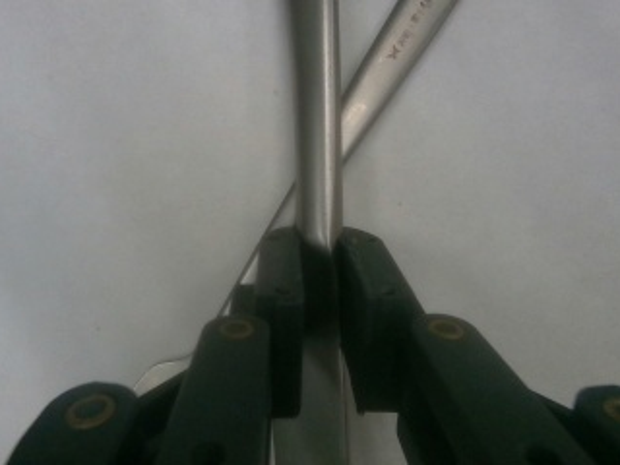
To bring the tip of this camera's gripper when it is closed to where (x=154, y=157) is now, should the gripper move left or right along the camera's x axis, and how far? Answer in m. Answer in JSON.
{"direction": "left", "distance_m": 0.044}

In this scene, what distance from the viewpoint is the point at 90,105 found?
0.115 meters

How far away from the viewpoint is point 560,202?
0.110 m

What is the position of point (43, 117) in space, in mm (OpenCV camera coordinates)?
(-77, -33, 116)

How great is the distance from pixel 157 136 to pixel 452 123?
7.9 centimetres

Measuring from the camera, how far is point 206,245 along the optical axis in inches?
4.45

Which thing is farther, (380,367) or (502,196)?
(502,196)

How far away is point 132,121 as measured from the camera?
0.115m

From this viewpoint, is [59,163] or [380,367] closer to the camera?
[380,367]

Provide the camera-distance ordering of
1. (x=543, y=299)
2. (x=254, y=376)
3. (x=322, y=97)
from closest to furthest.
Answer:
(x=254, y=376) < (x=322, y=97) < (x=543, y=299)

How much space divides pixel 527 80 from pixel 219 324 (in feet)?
0.322

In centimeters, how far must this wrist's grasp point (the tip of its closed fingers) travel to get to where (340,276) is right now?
2.5

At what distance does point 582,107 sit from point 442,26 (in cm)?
4.0

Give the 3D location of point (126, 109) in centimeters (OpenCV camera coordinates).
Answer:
(-5.2, -3.5, 11.5)

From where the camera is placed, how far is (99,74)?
0.115 m

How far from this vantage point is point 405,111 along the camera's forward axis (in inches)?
4.39

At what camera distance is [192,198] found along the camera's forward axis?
0.113 meters

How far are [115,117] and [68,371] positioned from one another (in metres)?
0.073

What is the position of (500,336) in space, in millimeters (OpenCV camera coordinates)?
(48, 26, 110)

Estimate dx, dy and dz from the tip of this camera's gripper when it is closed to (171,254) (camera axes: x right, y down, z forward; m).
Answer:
(-0.039, 0.000, 0.001)

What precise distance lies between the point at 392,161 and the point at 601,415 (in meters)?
0.072

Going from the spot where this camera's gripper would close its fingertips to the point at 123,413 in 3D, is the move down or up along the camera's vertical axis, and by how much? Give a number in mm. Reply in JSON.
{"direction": "down", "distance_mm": 17}

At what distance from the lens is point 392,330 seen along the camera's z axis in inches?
2.81

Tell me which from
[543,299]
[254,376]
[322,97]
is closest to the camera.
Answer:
[254,376]

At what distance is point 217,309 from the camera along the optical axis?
0.370ft

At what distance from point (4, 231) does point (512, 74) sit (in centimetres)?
14.6
